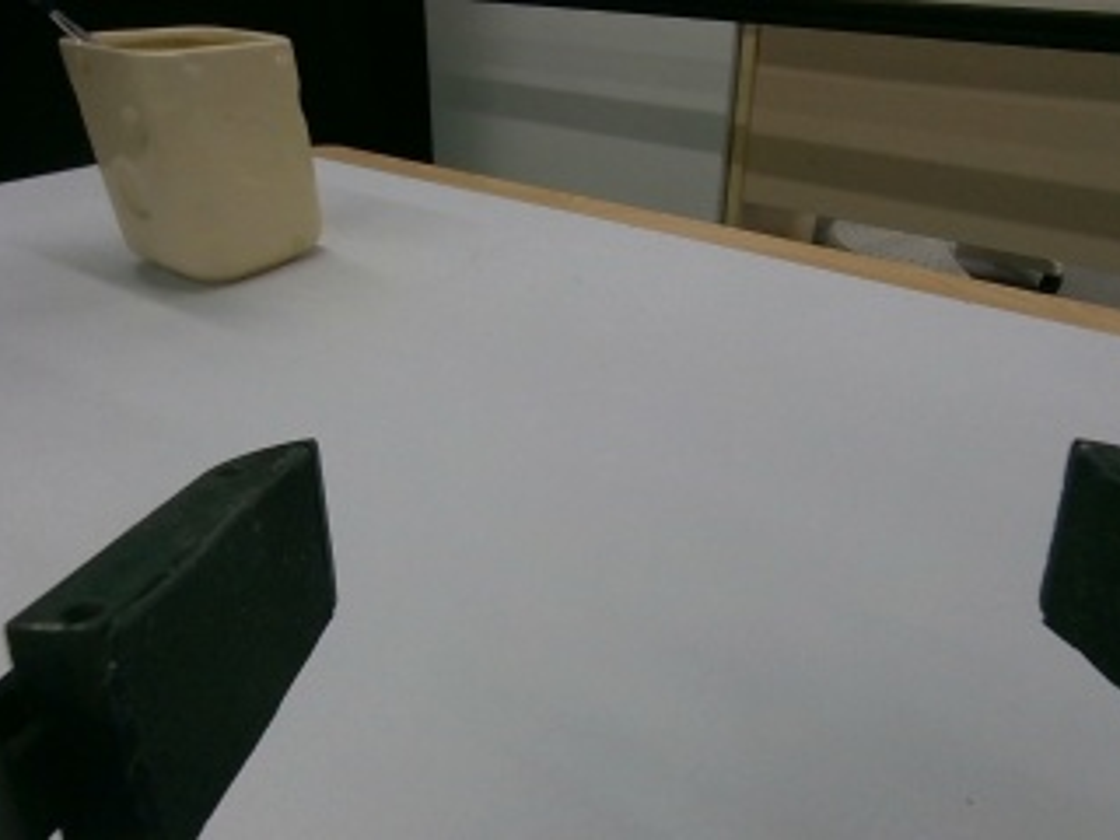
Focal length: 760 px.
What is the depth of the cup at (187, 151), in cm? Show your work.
Actual size ≈ 10.1 cm
Edges: (99, 167), (306, 131)
Apparent size = √((306 - 99)² + (167 - 131)²) = 210 px
Distance from the camera = focal length × actual size / apparent size = 760 × 10.1 / 210 = 36.6 cm
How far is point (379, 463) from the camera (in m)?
0.26
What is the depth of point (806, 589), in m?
0.21
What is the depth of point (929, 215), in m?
1.40
